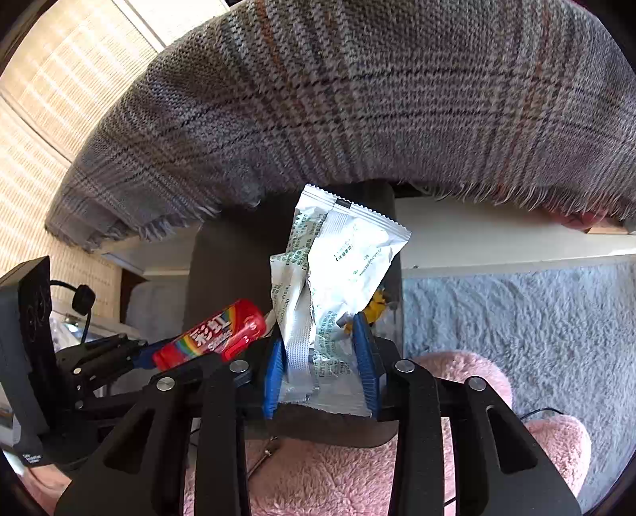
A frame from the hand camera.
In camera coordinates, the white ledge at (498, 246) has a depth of 29.1cm.
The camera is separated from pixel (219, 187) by 17.5cm.
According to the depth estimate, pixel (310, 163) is 14.9cm from the camera.
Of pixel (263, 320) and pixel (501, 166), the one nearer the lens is pixel (501, 166).
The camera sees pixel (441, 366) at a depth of 20.8cm.
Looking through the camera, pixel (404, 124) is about 10.9cm away.
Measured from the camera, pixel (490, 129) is 9.5cm away.
